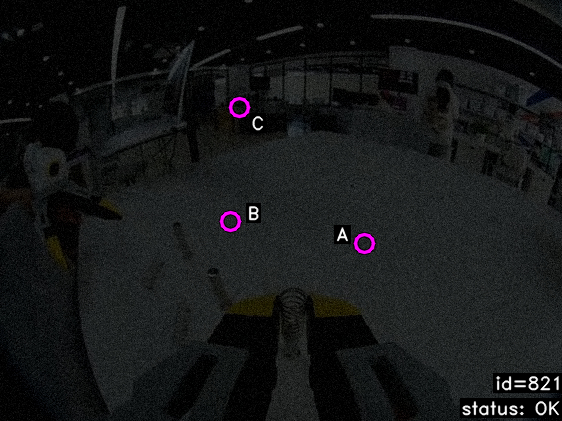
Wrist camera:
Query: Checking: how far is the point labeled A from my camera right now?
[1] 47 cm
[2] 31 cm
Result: [2] 31 cm
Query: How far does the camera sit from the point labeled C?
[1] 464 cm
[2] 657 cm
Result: [1] 464 cm
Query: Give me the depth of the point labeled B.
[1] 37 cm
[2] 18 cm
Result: [1] 37 cm
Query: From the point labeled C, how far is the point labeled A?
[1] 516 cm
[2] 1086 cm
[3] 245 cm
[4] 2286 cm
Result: [1] 516 cm
